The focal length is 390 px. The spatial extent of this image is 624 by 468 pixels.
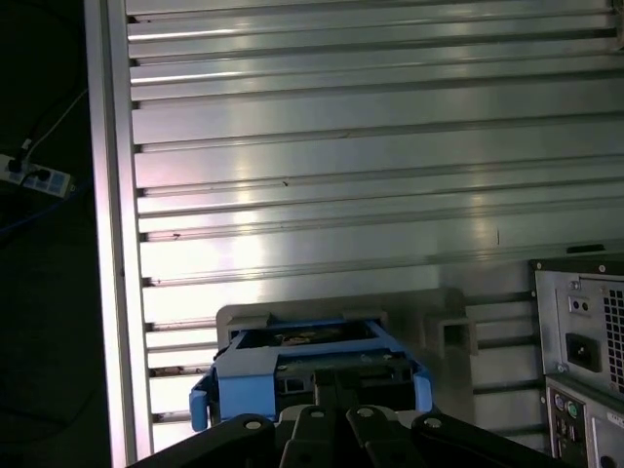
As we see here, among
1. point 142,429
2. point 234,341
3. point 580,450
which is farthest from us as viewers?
point 142,429

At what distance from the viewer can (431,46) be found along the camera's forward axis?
35.5cm

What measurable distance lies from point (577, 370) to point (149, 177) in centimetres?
39.7

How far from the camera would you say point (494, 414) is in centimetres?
34.2

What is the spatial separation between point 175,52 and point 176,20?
1.16 inches

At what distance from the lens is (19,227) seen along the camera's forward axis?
3.797 feet

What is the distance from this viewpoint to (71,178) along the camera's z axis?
3.824 ft

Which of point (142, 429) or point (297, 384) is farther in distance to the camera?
point (142, 429)

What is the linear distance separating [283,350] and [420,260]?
0.172 meters

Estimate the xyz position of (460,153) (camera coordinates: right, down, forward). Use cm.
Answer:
(13.7, -7.8, 35.0)

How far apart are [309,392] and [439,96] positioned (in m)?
0.289

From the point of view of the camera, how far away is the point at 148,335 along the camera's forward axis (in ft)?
1.114

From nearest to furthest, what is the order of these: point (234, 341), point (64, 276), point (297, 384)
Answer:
point (297, 384), point (234, 341), point (64, 276)

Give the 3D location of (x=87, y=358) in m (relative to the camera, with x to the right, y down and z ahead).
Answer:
(-0.671, 0.357, 1.151)

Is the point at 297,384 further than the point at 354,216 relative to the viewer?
No

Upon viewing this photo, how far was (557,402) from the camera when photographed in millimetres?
322

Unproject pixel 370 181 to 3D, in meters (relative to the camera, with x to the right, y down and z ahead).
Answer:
(0.054, -0.052, 0.348)

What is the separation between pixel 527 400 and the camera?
1.126 feet

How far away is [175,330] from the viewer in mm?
341

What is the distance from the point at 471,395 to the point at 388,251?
0.147 meters

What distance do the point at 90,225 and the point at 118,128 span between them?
955 mm

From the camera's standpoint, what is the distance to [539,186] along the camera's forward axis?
35.2 centimetres

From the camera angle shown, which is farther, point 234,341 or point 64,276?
point 64,276
